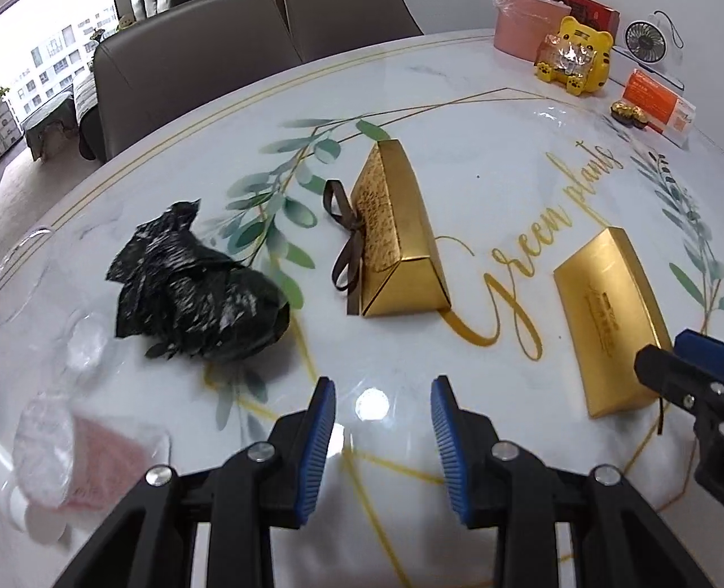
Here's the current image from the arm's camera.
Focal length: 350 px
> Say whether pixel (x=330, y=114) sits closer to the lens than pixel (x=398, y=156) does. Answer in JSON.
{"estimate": false}
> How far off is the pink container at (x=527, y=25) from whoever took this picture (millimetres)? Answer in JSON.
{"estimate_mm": 408}
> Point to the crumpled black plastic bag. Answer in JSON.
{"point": [193, 285]}
